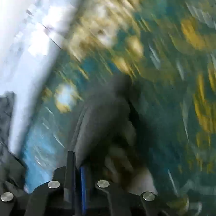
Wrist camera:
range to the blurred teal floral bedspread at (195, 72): 15.3 cm
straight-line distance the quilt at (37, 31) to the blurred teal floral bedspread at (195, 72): 51.0 cm
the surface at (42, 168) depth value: 32.5 cm
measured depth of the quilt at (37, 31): 43.8 cm
